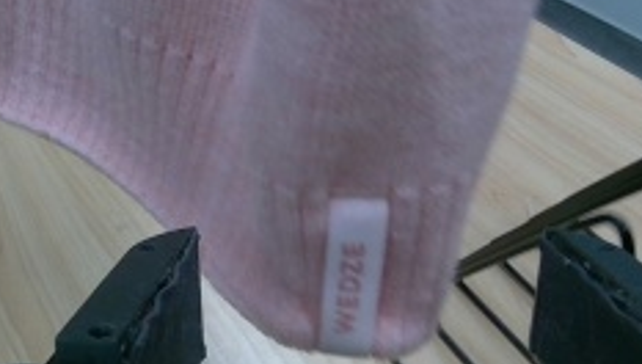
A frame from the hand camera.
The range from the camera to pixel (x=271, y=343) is 32 centimetres.
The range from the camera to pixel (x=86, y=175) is 42 centimetres.
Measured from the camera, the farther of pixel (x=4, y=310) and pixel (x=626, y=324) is pixel (x=4, y=310).
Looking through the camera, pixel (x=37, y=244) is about 37 centimetres away.
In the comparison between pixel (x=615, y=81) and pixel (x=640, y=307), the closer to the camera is pixel (x=640, y=307).
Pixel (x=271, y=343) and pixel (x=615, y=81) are 35 centimetres apart.
